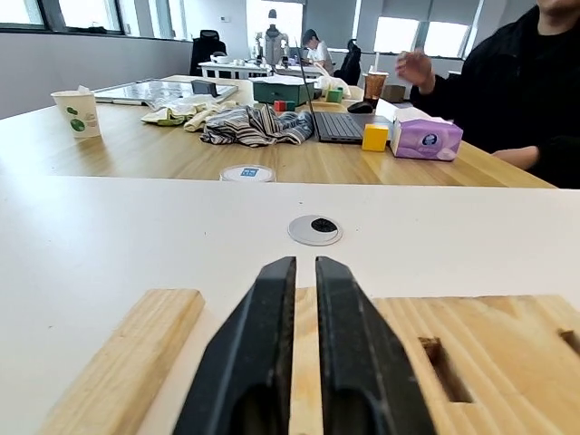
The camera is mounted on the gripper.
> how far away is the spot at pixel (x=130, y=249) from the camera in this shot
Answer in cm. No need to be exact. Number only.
25
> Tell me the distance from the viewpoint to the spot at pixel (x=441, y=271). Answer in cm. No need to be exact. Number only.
25
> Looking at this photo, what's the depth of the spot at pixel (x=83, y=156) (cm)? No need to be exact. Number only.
45
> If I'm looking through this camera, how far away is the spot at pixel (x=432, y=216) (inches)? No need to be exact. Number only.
13
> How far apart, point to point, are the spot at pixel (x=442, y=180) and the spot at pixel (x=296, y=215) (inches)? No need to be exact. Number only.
12
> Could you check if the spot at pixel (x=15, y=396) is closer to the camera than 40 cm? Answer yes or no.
yes
